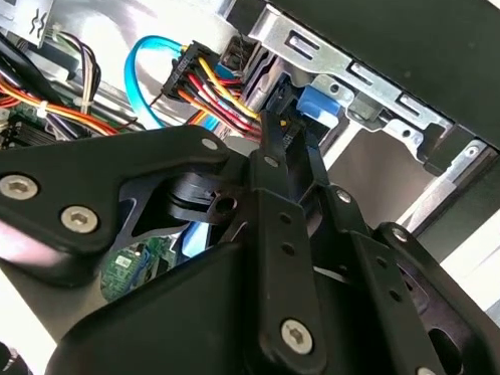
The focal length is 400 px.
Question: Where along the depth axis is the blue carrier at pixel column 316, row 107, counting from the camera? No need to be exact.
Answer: Depth: 15 centimetres.

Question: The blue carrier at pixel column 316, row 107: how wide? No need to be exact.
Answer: Around 1 centimetre, I'd say.

